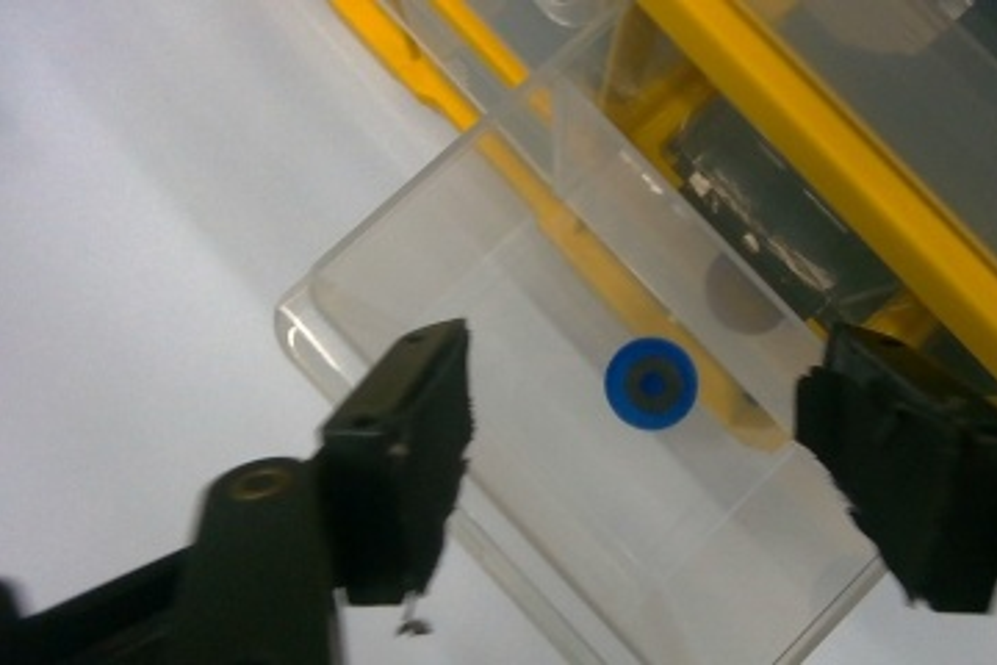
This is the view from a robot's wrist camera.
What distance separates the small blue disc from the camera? About 0.190 metres
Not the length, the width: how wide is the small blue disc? About 0.029 metres
